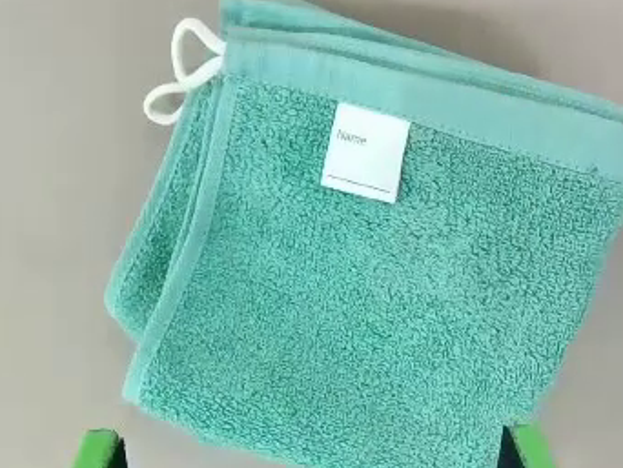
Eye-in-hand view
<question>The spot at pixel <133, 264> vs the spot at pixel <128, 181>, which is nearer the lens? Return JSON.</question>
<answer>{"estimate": "spot at pixel <133, 264>"}</answer>
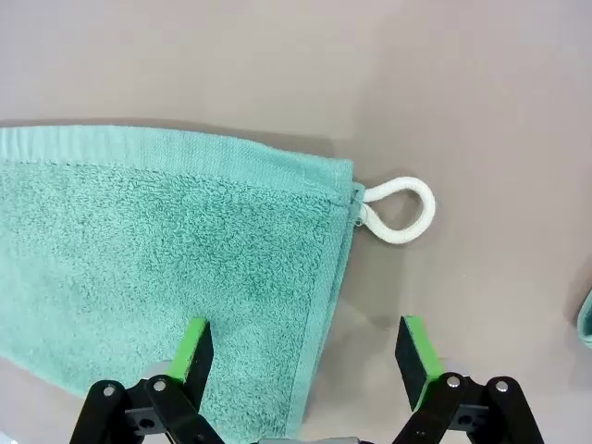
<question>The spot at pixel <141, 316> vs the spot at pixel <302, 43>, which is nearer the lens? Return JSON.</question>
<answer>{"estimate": "spot at pixel <302, 43>"}</answer>
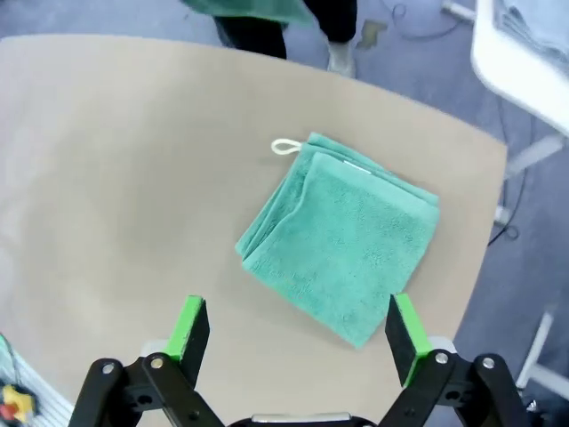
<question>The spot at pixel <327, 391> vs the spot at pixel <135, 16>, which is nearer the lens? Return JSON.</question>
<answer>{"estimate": "spot at pixel <327, 391>"}</answer>
